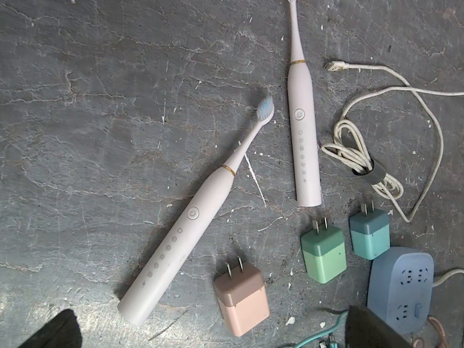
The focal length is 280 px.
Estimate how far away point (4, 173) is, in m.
0.18
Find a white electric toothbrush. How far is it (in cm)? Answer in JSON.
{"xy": [143, 295], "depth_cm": 20.8}
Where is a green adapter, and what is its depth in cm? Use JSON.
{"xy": [320, 242], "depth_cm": 28.4}
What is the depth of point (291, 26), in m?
0.28
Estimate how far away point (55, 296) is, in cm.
20.2
